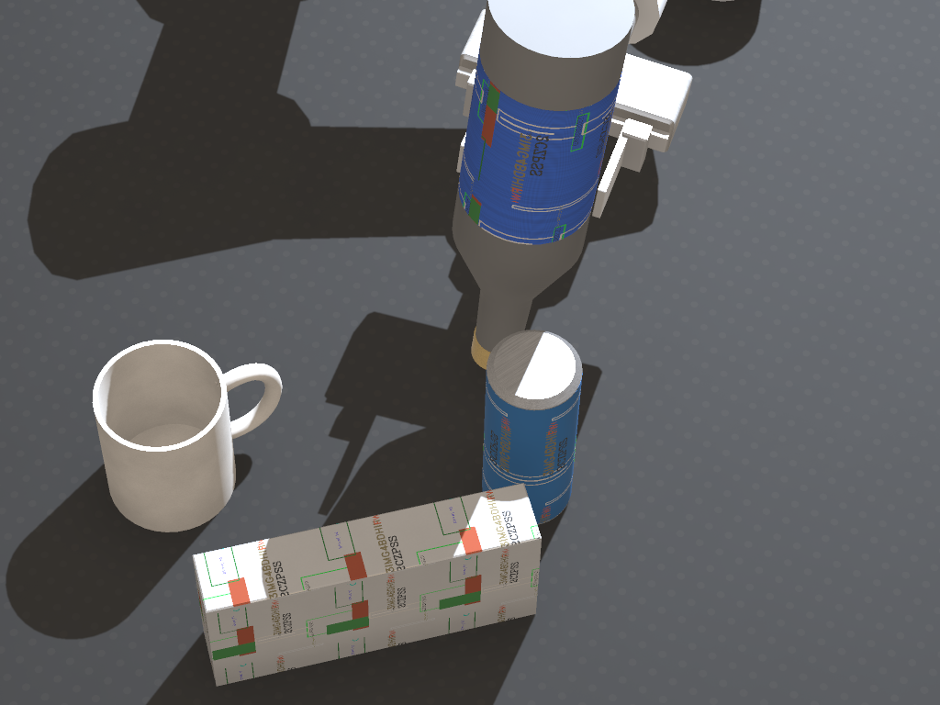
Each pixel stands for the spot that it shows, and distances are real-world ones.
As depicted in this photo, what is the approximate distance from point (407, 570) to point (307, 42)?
46.4cm

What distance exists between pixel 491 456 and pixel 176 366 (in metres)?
0.19

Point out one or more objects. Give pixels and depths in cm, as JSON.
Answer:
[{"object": "bottle", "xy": [534, 149], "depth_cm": 135.7}, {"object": "can", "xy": [532, 419], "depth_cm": 141.7}]

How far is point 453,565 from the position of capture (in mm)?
1412

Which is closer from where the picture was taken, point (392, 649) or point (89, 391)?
point (392, 649)

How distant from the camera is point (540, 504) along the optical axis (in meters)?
1.50

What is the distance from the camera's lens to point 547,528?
4.980 feet

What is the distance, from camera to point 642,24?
60.67 inches

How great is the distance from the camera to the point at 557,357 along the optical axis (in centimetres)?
142.4

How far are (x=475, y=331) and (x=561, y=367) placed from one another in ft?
0.46

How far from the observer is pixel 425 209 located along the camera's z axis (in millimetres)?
1648

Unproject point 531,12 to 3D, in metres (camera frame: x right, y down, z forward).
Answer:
(0.031, -0.174, 1.317)

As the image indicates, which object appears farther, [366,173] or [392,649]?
[366,173]

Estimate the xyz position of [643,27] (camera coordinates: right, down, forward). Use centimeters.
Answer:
(10.4, -19.4, 154.3)

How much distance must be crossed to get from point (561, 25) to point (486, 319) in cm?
25.6

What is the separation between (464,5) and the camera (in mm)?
1745

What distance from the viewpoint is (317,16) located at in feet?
5.70

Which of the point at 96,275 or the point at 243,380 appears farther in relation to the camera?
the point at 96,275
